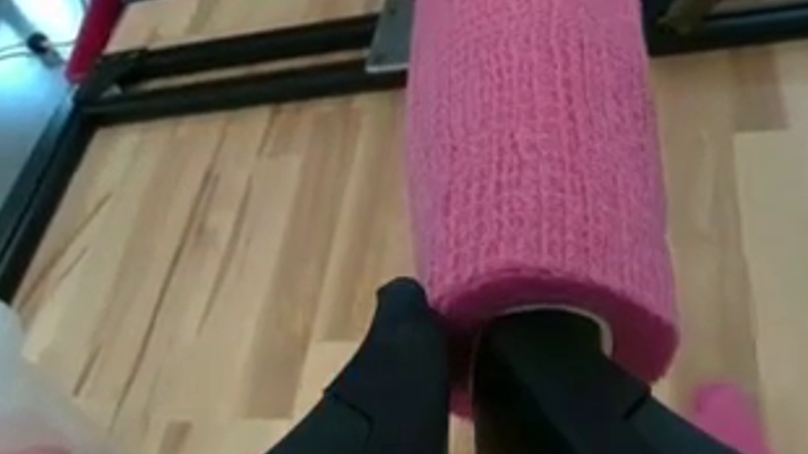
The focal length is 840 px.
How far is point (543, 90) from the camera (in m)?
0.108
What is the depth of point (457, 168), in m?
0.106
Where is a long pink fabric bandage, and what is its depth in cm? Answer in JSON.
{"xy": [530, 113], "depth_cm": 10.6}
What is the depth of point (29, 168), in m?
0.765
